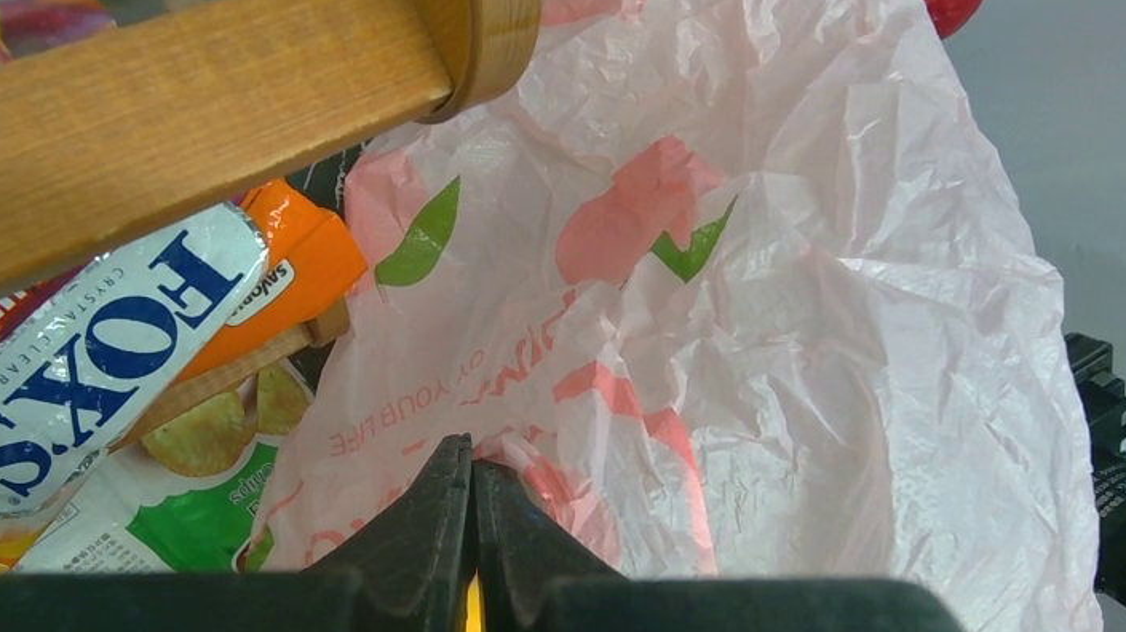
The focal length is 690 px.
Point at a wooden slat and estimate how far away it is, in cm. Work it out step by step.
Position in the image: (21, 166)
Endpoints: (59, 50), (138, 235)
Size in pixels = sqrt((138 - 59)**2 + (235 - 50)**2) = 201 px
Physical size ~ 2.0 cm
Depth = focal length * physical size / size in pixels = 690 * 2.0 / 201 = 6.9 cm
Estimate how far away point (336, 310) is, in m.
0.21
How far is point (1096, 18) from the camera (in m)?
0.49
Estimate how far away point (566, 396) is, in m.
0.15
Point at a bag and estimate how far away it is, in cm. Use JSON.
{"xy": [706, 294], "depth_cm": 17.2}
